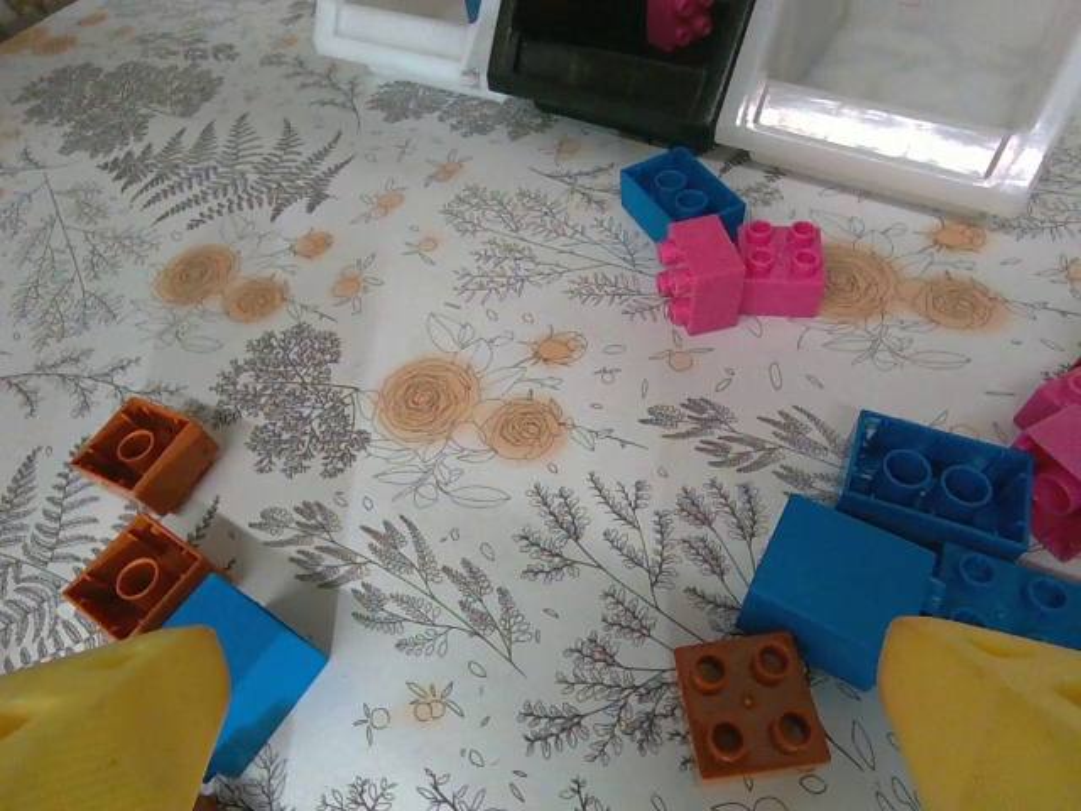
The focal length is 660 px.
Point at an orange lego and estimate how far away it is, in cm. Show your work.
Position in the image: (752, 717)
Endpoints: (688, 719), (809, 694)
Span in the image = sqrt((809 - 688)^2 + (719 - 694)^2) = 124 px
Physical span: about 3.1 cm
Distance from the camera = focal length * physical span / span in the image = 660 * 3.1 / 124 = 16.5 cm
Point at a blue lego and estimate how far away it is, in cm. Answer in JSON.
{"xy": [835, 578], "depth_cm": 16.7}
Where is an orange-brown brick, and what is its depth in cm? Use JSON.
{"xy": [132, 587], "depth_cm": 20.2}
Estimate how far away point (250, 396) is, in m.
0.266
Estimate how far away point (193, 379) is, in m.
0.274
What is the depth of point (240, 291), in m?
0.302
